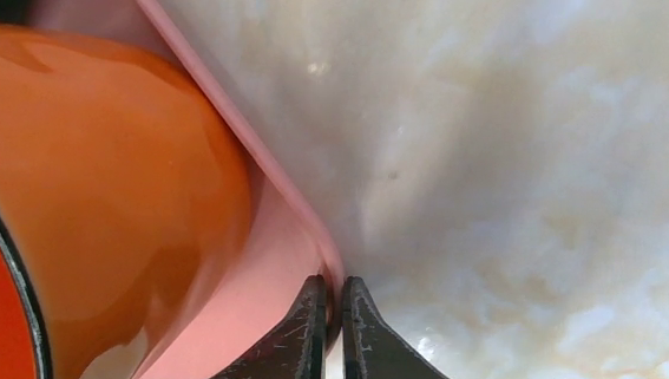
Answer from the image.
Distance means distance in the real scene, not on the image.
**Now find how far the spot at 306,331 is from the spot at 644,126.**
Around 0.096 m.

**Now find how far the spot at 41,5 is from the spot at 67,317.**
Around 0.110 m.

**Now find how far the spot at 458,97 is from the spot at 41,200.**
Around 0.097 m.

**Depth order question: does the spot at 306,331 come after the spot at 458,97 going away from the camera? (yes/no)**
No.

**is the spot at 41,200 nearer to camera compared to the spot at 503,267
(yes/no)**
Yes.

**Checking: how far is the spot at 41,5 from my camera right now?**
I'd estimate 0.149 m.

